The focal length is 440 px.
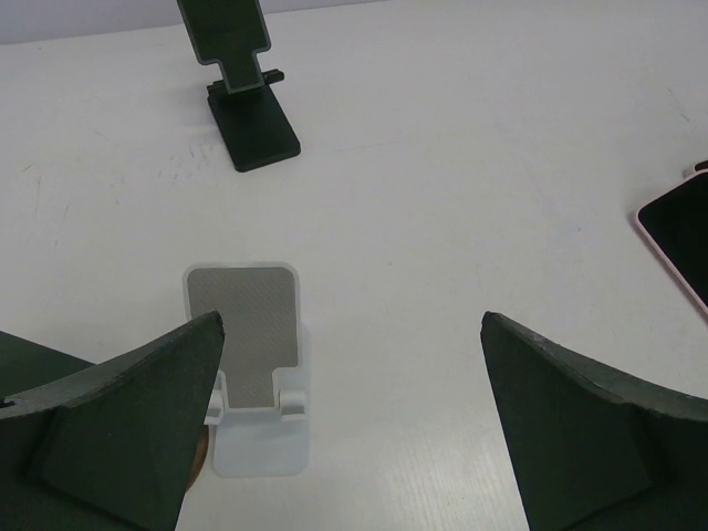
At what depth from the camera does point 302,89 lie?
0.493 metres

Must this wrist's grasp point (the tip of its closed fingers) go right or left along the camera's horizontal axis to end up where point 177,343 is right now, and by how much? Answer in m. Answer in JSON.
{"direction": "left", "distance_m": 0.045}

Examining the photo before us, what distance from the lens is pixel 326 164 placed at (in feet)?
1.439

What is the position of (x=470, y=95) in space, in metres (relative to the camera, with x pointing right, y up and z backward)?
(0.131, 0.203, -0.495)

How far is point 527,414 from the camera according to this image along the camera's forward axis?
0.361 feet

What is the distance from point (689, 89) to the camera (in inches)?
20.11

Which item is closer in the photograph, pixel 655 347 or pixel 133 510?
pixel 133 510

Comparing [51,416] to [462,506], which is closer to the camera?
[51,416]

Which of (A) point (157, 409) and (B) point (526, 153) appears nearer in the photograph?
(A) point (157, 409)

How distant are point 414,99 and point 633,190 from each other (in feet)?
0.816

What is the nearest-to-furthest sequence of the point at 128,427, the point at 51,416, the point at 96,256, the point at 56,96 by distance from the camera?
the point at 51,416 → the point at 128,427 → the point at 96,256 → the point at 56,96

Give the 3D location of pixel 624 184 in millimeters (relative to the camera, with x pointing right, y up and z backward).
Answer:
(272, 90, -436)

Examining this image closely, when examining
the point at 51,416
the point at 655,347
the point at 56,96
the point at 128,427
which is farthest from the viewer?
the point at 56,96

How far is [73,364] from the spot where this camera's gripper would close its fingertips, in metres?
0.179

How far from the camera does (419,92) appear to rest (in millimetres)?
496

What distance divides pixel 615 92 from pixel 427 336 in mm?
393

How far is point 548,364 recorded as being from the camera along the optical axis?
3.87 inches

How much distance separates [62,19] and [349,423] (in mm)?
571

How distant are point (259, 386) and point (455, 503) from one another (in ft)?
0.516

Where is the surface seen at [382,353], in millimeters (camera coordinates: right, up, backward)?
(20, -64, -344)

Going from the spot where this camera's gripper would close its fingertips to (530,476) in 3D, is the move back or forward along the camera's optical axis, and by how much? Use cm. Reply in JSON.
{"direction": "back", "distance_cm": 4.1}

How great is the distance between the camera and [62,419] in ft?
0.224

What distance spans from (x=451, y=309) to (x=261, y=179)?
22.1 cm

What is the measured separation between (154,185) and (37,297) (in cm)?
14.1

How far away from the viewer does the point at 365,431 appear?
31.4cm

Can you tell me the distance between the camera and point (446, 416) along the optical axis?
321mm

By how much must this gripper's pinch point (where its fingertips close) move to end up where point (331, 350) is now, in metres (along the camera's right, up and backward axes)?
(-0.018, -0.044, -0.194)
